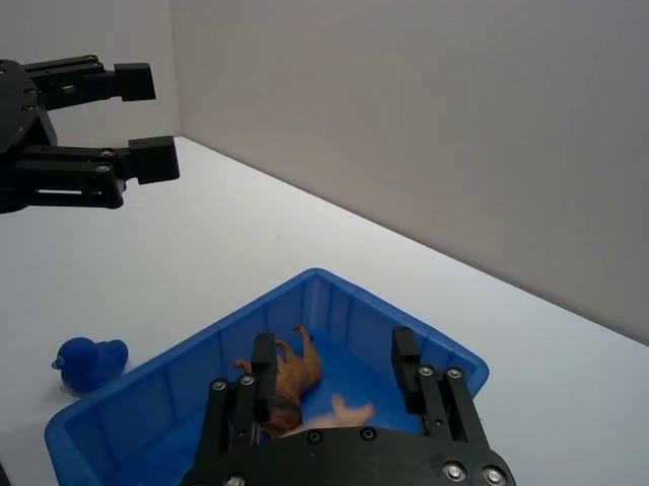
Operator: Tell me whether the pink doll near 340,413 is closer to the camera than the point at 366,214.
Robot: Yes
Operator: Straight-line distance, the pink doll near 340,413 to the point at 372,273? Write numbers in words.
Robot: Twenty-one centimetres
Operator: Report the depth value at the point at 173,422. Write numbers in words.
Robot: Thirty centimetres
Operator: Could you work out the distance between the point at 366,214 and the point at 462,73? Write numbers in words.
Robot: Twenty-five centimetres
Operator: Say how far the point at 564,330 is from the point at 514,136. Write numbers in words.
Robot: Twenty-two centimetres
